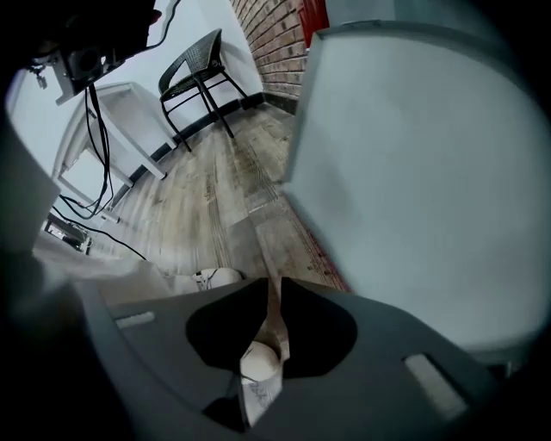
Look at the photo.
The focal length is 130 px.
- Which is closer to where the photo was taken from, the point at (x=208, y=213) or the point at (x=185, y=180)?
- The point at (x=208, y=213)
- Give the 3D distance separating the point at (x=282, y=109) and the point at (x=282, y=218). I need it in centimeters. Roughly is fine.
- 78cm
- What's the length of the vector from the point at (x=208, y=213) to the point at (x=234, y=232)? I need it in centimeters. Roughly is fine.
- 15cm
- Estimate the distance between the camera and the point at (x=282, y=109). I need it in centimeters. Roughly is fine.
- 68cm
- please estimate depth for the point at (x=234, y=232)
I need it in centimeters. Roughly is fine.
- 36cm
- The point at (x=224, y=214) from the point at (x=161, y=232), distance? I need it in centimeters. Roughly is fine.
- 36cm
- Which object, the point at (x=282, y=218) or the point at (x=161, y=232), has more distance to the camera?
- The point at (x=161, y=232)
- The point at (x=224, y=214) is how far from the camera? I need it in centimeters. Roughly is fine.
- 40cm
